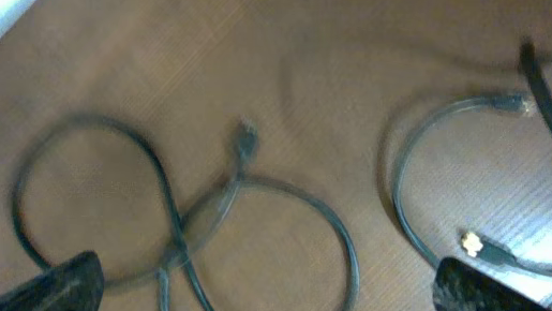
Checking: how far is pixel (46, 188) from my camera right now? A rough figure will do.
28cm.
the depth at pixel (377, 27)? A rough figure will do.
27cm.
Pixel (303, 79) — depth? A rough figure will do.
27cm.
